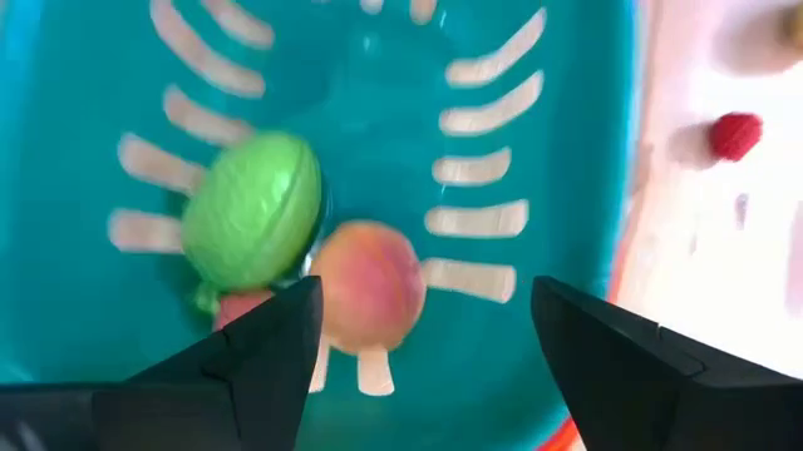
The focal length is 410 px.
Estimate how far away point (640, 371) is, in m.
0.068
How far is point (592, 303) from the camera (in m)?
0.088
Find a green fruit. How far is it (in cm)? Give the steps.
Location: (255, 202)
Edges: (209, 282), (302, 141)
Apparent span = √((302 - 209)² + (282 - 141)²) = 169 px
True span ≈ 6.8 cm
Distance from the camera = focal length × true span / apparent span = 410 × 6.8 / 169 = 16.5 cm
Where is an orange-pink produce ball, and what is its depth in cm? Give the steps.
Location: (366, 264)
Edges: (357, 220), (381, 346)
Apparent span = √((381 - 357)² + (346 - 220)²) = 128 px
True span ≈ 5.5 cm
Distance from the camera = focal length × true span / apparent span = 410 × 5.5 / 128 = 17.6 cm
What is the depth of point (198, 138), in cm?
18.6
